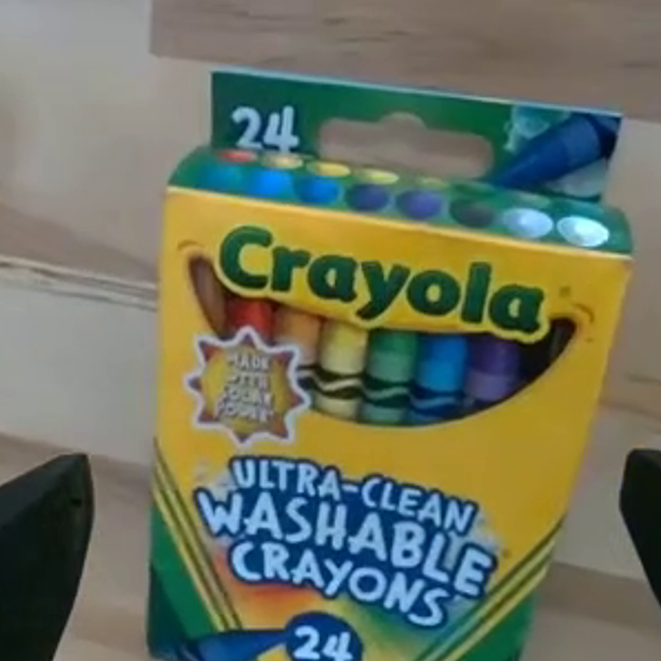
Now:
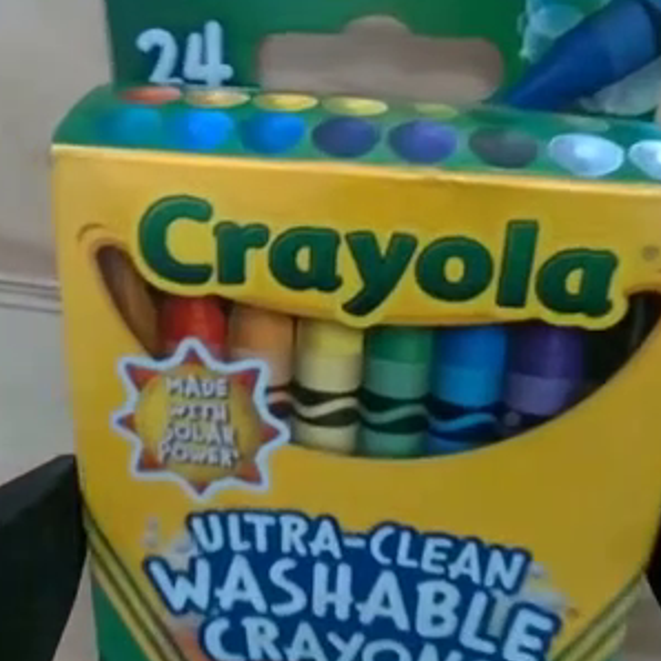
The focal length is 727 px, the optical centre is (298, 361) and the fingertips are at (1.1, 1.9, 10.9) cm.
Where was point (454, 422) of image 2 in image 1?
[428, 402]
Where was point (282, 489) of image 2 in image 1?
[302, 443]
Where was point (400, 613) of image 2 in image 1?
[380, 546]
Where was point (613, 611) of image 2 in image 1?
[537, 553]
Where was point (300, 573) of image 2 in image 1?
[309, 509]
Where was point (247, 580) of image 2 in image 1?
[269, 512]
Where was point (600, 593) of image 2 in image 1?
[527, 539]
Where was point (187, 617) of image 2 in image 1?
[221, 539]
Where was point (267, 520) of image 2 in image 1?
[288, 466]
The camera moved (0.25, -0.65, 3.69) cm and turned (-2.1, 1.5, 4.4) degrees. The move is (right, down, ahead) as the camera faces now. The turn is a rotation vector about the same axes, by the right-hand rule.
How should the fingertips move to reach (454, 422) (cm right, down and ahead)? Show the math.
Same point in image 1: (428, 402)
Lens distortion: small
Without the rotation = (428, 402) rotated by (2.1, -1.5, -4.4) degrees = (410, 366)
Disparity in y = 366 - 422 = -56 px
Pixels from centre = 366 - 361 = 5 px
Depth = (focal length · move down - pixels from centre · move ahead) / disparity = (727 · (-0.65) - 5 · 3.69) / (-56) = (-472.55 - 18.45) / (-56) = -491 / (-56) = 8.8 cm
Right of the camera = (x - centre x) · depth / focal length = (454 - 298) · 8.8 / 727 = 1.9 cm
Down from the camera = (y - centre y) · depth / focal length = (422 - 361) · 8.8 / 727 = 0.7 cm
From the fingertips = (right, down, depth) - fingertips = (1.9, 0.7, 8.8) - (1.1, 1.9, 10.9) = (0.8, -1.2, -2.1) cm
Between the fingers? maybe
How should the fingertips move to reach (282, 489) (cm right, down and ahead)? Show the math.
Same point in image 1: (302, 443)
Lens distortion: small
Without the rotation = (302, 443) rotated by (2.1, -1.5, -4.4) degrees = (288, 416)
Disparity in y = 416 - 489 = -73 px
Pixels from centre = 416 - 361 = 55 px
Depth = (focal length · move down - pixels from centre · move ahead) / disparity = (727 · (-0.65) - 55 · 3.69) / (-73) = (-472.55 - 202.95) / (-73) = -675.5 / (-73) = 9.3 cm
Right of the camera = (x - centre x) · depth / focal length = (282 - 298) · 9.3 / 727 = -0.2 cm
Down from the camera = (y - centre y) · depth / focal length = (489 - 361) · 9.3 / 727 = 1.6 cm
From the fingertips = (right, down, depth) - fingertips = (-0.2, 1.6, 9.3) - (1.1, 1.9, 10.9) = (-1.3, -0.3, -1.6) cm
Between the fingers? yes
